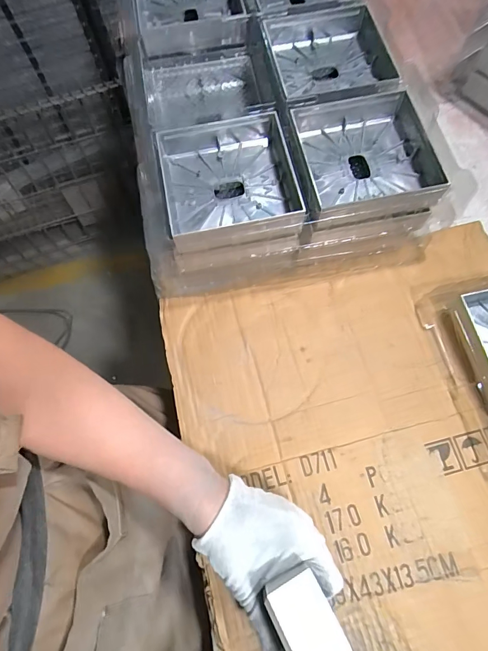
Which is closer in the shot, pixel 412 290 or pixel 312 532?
pixel 312 532

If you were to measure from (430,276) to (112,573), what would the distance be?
0.464 m

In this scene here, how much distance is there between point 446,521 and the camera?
15.02 inches

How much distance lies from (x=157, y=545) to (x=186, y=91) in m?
0.558

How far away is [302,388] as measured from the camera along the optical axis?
0.432 metres

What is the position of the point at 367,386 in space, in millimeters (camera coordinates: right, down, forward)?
(139, 69, 431)

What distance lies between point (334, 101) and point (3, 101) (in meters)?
0.972

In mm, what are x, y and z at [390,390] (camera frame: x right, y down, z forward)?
(164, 73, 430)

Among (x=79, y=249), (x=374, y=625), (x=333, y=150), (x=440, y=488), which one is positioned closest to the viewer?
(x=374, y=625)

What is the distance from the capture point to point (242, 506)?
0.297m

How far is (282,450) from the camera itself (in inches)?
15.90

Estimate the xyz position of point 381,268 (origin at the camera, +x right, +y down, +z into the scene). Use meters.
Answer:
(0.174, -0.073, 0.486)

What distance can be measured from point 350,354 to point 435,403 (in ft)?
0.339

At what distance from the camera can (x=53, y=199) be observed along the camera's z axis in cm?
113.8

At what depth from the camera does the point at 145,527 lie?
373 millimetres

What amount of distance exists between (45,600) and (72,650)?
0.131 feet

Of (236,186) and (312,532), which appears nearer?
(312,532)

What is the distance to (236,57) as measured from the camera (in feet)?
1.709

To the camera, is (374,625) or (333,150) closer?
(374,625)

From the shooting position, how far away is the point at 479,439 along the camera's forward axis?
0.406 m

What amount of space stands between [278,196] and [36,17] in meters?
0.898

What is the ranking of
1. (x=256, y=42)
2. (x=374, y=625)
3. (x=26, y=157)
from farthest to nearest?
(x=26, y=157), (x=256, y=42), (x=374, y=625)

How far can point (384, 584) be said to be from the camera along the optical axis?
14.35 inches
